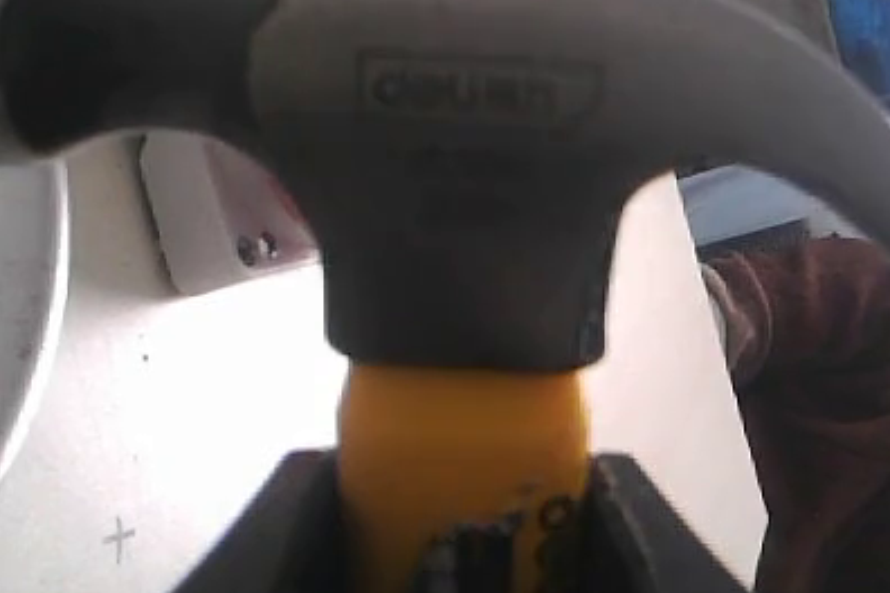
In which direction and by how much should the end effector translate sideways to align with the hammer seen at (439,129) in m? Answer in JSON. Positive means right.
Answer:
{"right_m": -0.003}
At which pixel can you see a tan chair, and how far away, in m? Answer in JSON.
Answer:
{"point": null, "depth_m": null}
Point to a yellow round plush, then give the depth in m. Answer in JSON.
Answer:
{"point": null, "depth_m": null}
